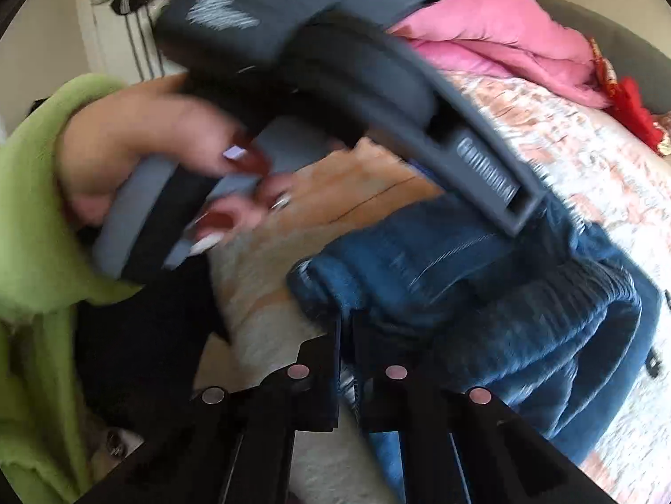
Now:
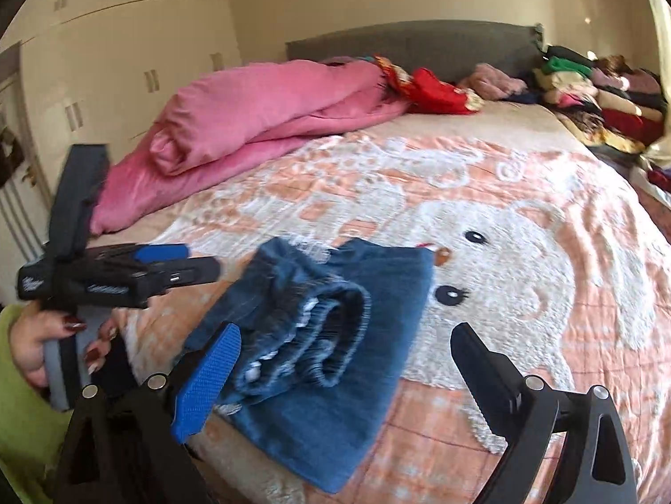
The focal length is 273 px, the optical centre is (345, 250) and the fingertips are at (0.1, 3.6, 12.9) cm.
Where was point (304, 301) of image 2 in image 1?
[602, 298]
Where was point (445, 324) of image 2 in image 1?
[641, 394]
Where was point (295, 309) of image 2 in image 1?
[582, 303]
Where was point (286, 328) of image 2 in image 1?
[559, 331]
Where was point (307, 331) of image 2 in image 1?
[573, 343]
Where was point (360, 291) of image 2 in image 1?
[637, 314]
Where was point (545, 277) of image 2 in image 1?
out of view
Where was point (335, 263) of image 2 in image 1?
[588, 246]
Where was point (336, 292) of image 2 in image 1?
[623, 303]
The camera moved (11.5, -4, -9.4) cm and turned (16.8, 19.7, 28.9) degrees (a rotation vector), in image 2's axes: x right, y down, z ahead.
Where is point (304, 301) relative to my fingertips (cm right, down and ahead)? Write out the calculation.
Match in image 1: (602, 298)
Lens distortion: too large to triangulate
Estimated depth ≈ 20.0 cm
Right of the camera = (x - centre x) * depth / focal length = (304 - 345) * 20.0 / 273 = -3.0 cm
Down from the camera = (y - centre y) * depth / focal length = (301 - 250) * 20.0 / 273 = 3.7 cm
Offset = (right, down, depth) - fingertips = (-3.0, 3.7, 20.0) - (0.1, 3.6, 12.9) = (-3.1, 0.1, 7.1) cm
If I closed now, would that point be between the fingertips? no
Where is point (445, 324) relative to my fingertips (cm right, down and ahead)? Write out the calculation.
Match in image 1: (641, 394)
Lens distortion: too large to triangulate
Estimated depth ≈ 22.5 cm
Right of the camera ≈ 8.9 cm
Down from the camera ≈ 6.5 cm
Offset = (right, down, depth) - fingertips = (8.9, 6.5, 22.5) - (0.1, 3.6, 12.9) = (8.8, 2.9, 9.6) cm
If I closed now, would that point be between the fingertips? no
